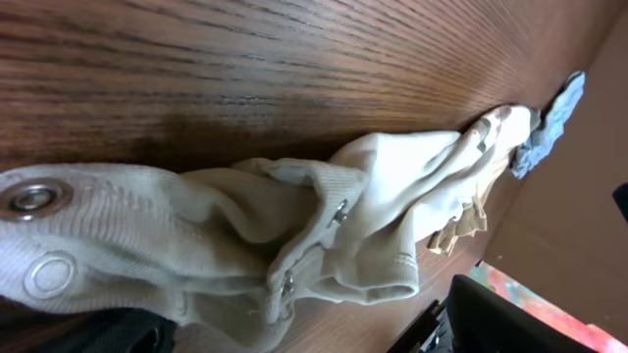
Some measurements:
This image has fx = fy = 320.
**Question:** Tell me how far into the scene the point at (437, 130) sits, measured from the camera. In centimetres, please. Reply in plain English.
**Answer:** The depth of the point at (437, 130) is 19.9 centimetres.

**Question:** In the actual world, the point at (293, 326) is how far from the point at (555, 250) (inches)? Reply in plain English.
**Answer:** distance from the point at (293, 326) to the point at (555, 250) is roughly 30.2 inches

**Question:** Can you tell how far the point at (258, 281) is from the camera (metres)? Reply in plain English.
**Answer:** The distance from the camera to the point at (258, 281) is 0.095 metres.

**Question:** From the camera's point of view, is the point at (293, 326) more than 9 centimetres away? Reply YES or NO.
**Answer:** YES

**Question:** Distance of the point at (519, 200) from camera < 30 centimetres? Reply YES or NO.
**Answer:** NO

